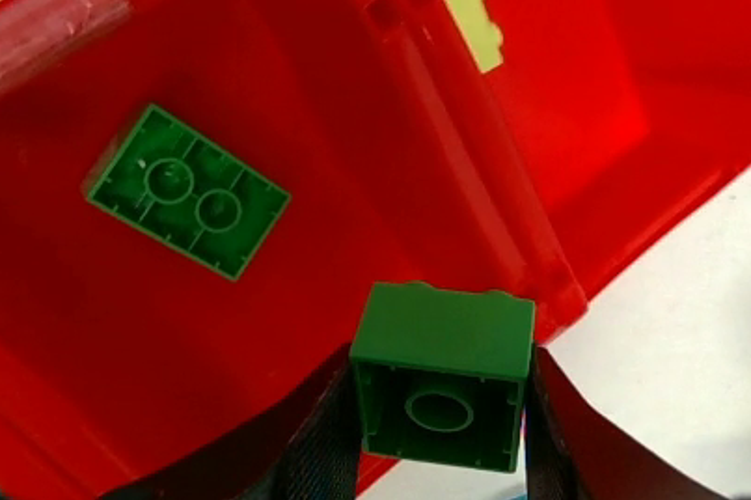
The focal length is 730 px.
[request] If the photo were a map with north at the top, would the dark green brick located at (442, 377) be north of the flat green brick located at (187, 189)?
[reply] No
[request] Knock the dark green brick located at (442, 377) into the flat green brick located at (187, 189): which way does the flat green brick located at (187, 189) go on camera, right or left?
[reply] Left
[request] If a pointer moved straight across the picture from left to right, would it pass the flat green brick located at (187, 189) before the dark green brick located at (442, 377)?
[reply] Yes
